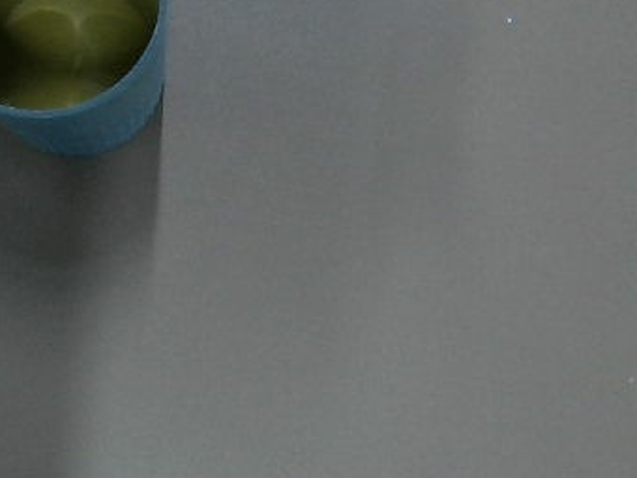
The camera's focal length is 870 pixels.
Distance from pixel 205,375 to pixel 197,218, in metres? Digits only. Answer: 0.068
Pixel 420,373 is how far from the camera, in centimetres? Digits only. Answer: 38.1
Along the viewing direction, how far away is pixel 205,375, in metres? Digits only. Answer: 0.367
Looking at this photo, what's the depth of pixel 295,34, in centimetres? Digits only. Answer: 38.4
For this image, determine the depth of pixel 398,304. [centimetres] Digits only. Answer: 38.2
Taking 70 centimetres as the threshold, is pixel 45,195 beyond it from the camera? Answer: nope
